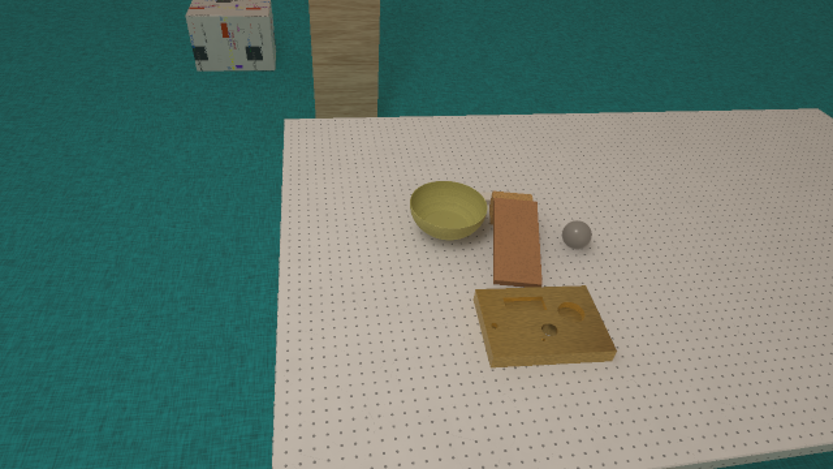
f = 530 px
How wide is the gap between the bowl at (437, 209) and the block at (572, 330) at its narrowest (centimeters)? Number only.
12.4

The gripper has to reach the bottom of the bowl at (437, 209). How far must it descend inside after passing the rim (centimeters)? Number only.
5.5

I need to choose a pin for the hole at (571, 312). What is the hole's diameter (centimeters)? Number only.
4.5

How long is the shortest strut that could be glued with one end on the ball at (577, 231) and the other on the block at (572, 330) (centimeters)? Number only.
10.9

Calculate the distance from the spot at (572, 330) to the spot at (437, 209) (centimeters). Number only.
38.1

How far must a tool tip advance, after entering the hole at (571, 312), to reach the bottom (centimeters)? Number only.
1.4

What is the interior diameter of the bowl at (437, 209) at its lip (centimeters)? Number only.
14.9

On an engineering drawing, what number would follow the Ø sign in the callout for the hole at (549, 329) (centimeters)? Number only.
2.6

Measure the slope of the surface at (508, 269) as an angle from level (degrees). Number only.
14

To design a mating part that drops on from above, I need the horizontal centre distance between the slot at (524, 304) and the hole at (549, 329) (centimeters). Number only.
6.3

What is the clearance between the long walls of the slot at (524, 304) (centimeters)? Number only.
3.1

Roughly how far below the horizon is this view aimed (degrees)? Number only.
41

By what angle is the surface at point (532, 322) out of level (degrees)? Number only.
0

